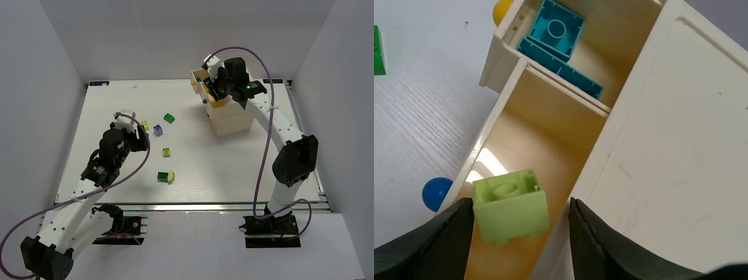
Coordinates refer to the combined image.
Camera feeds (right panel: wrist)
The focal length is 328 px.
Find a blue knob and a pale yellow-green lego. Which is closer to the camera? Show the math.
Blue knob: at (437, 192), depth ≈ 17.3 cm
Pale yellow-green lego: at (510, 206), depth ≈ 13.7 cm
Depths: 13.7 < 17.3
Closer to the camera: pale yellow-green lego
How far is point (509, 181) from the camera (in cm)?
15.3
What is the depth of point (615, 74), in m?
0.23
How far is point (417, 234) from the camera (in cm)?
9.9
